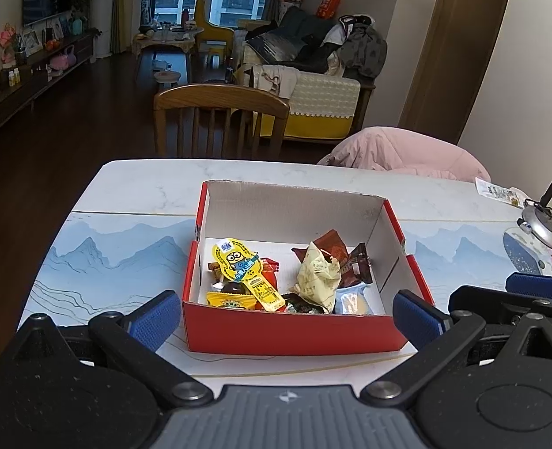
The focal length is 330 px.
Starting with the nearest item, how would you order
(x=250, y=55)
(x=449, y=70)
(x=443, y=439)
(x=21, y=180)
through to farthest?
1. (x=443, y=439)
2. (x=21, y=180)
3. (x=449, y=70)
4. (x=250, y=55)

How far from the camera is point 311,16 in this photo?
3030 millimetres

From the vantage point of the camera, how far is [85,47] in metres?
3.297

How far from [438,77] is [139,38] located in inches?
117.16

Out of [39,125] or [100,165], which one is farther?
[39,125]

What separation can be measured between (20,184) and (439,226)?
87.86 inches

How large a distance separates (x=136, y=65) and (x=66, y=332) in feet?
14.711

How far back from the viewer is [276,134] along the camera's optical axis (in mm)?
1102

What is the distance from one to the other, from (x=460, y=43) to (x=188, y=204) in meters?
2.523

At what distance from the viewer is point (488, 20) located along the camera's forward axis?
1877 millimetres

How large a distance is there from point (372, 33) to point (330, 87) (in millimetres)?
522

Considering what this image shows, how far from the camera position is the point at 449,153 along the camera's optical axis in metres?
0.911

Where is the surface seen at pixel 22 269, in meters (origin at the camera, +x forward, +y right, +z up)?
(1.223, -1.207, -0.222)

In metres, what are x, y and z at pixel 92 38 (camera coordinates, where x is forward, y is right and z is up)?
(3.449, -2.510, 2.478)

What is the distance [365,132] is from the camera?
0.961m

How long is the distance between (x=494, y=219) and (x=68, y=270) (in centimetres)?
92.9

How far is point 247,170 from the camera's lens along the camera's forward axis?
699 mm

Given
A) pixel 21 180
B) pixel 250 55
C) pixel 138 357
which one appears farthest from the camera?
pixel 250 55

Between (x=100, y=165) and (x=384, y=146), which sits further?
(x=100, y=165)

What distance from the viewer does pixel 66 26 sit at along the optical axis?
115.95 inches

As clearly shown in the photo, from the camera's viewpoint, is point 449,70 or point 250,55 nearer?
point 449,70

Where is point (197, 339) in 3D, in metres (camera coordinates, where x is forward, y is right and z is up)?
(0.354, -0.090, -0.131)

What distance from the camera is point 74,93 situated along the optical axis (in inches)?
109.89
